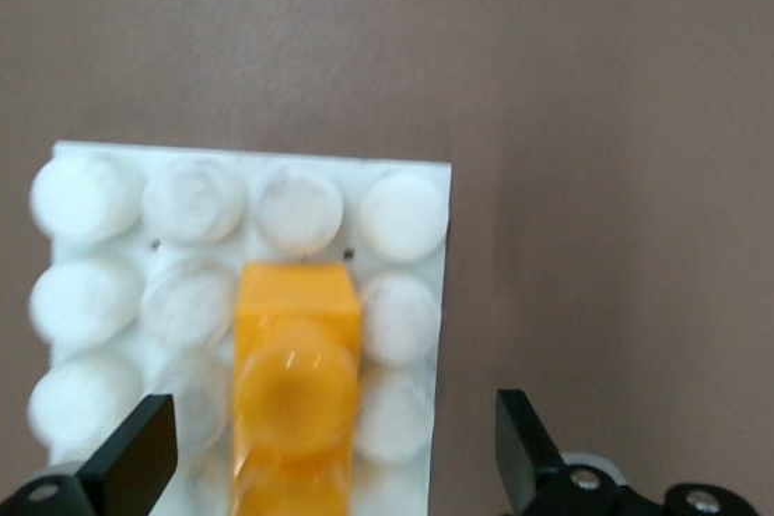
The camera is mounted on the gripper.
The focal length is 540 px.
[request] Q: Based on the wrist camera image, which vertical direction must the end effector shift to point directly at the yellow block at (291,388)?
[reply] up
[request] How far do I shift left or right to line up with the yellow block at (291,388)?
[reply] 7 mm to the left
